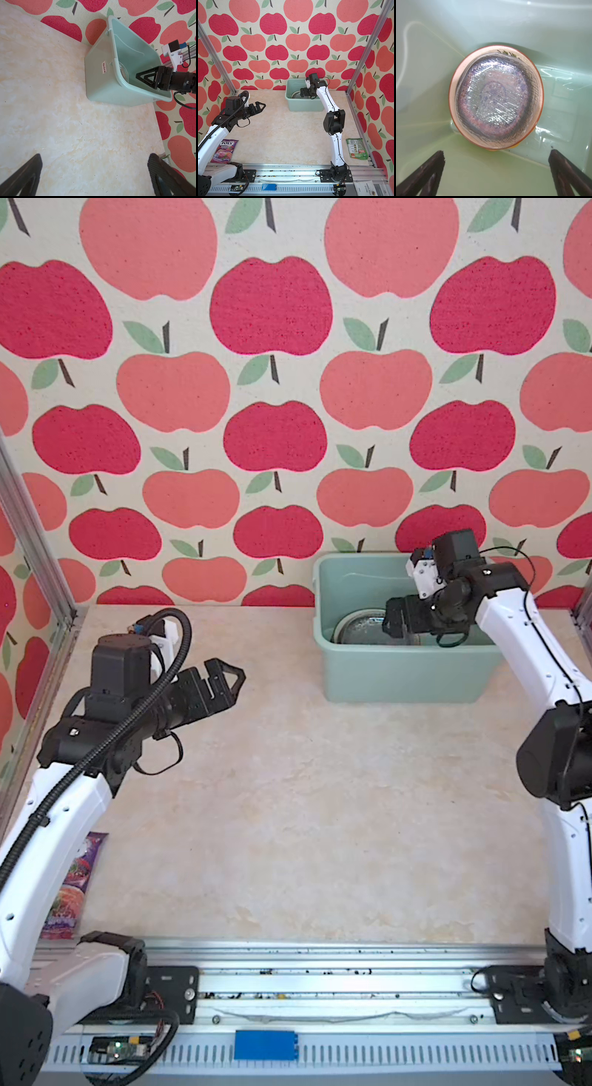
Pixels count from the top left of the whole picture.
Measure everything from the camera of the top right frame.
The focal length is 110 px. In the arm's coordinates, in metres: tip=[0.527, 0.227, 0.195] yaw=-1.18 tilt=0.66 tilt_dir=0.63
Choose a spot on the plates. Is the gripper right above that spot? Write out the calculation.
Plates: pixel (496, 98)
Where the gripper would land: (506, 133)
Error right in the picture ≈ -0.018 m
Error up in the picture ≈ 0.063 m
Picture right, in the arm's axes = (cos(yaw), sin(yaw)) = (cos(-1.18), sin(-1.18)) = (0.381, -0.925)
Picture up, in the arm's axes = (-sin(yaw), cos(yaw)) = (0.925, 0.381)
Move = error right * picture right + error up * picture up = -0.018 * (0.381, -0.925) + 0.063 * (0.925, 0.381) = (0.051, 0.041) m
Target = tip + move = (0.527, 0.227) + (0.051, 0.041) = (0.578, 0.268) m
Distance to move = sqrt(0.051^2 + 0.041^2) = 0.065 m
Lined up (within 0.02 m)? 0.065 >= 0.02, so no
